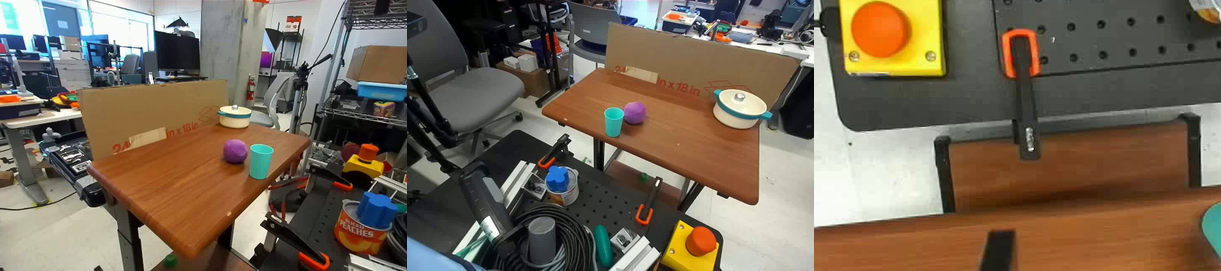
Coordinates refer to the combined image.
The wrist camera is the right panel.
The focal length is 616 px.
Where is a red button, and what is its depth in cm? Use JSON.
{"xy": [892, 21], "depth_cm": 42.5}
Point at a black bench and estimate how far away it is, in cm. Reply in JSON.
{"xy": [1127, 93], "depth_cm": 54.9}
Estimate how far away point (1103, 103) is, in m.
0.55
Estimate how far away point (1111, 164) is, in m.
0.88
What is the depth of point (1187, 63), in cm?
54.7
